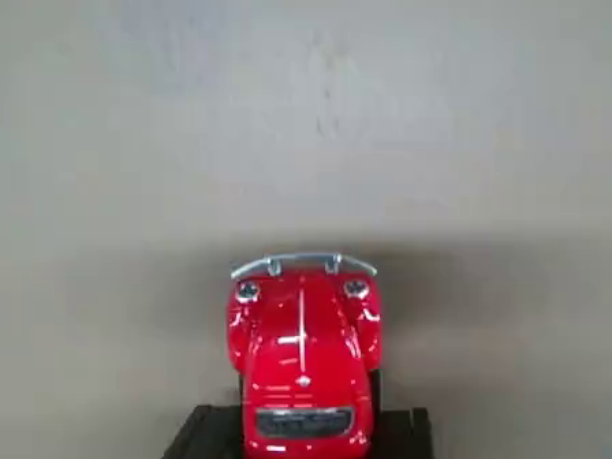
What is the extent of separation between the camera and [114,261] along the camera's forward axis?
7.31 inches

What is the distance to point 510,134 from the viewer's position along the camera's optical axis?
0.172 m

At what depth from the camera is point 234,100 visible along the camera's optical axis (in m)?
0.179

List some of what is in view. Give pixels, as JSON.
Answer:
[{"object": "red toy car", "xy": [301, 342]}]

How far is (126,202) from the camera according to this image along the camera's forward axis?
7.25 inches

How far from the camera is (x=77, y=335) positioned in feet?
0.618

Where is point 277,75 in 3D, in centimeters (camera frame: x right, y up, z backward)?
(-0.9, 5.0, -17.7)

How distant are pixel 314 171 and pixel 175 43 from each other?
6.2 cm

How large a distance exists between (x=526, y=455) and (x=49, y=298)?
0.177m

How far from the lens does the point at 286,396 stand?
0.119m

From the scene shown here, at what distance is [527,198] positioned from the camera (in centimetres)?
17.3

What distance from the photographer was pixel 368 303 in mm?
134

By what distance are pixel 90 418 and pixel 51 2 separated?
0.142 meters

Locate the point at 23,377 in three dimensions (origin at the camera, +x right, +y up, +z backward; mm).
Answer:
(-100, -53, -191)

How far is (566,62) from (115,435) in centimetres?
20.1
